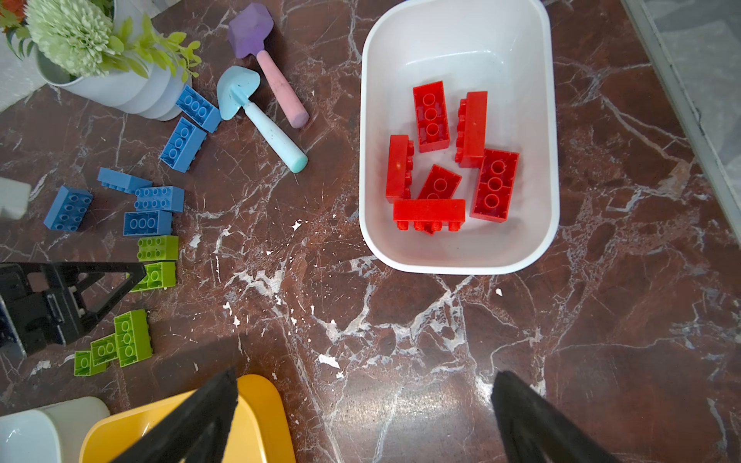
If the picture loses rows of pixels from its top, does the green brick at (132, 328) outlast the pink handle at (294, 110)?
yes
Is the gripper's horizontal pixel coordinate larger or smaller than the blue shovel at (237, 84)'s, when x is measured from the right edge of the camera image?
smaller
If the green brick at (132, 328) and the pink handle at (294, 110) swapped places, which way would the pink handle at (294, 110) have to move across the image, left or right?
left
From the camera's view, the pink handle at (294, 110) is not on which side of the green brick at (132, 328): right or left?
left
